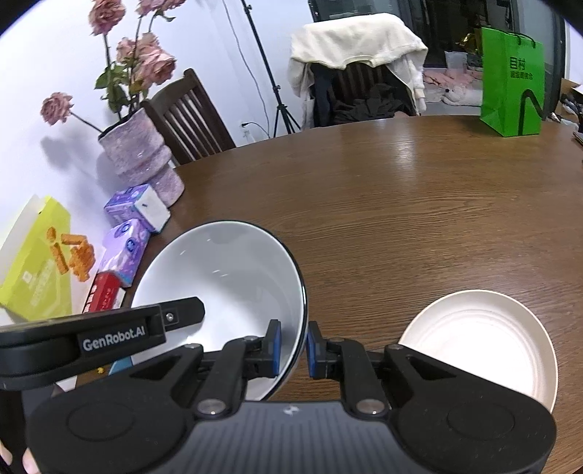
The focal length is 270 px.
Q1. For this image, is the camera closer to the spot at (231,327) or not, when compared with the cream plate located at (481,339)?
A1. yes

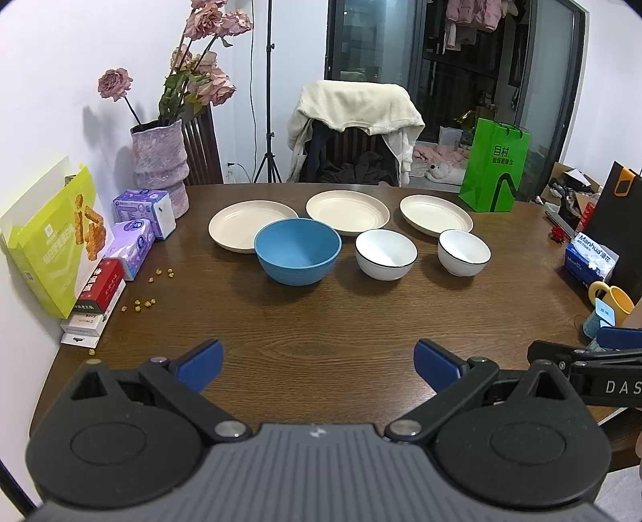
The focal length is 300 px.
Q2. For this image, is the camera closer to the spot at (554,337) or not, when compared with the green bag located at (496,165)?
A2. yes

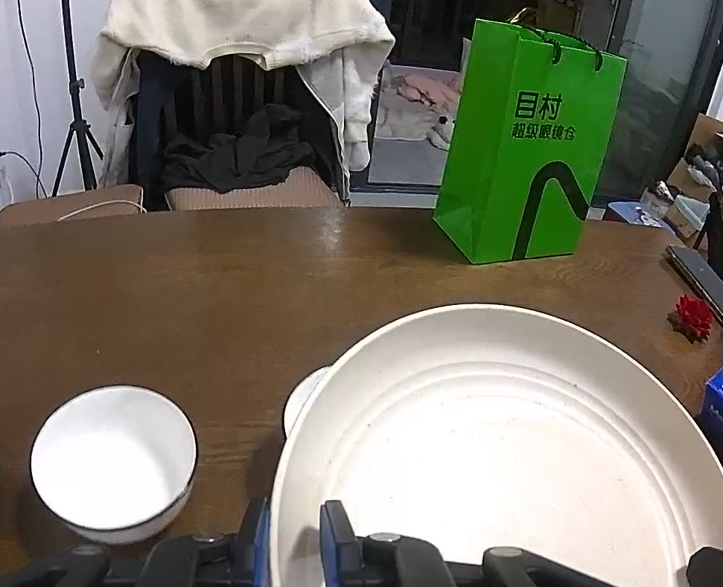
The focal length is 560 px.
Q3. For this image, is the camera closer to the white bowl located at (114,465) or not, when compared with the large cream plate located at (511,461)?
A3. no

